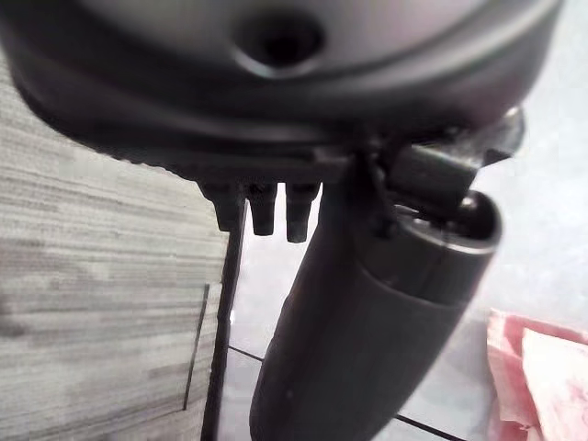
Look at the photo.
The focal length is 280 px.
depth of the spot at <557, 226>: 435mm
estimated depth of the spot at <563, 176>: 435mm
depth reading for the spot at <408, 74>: 47mm
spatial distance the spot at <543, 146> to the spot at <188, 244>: 745mm
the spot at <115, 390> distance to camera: 568mm
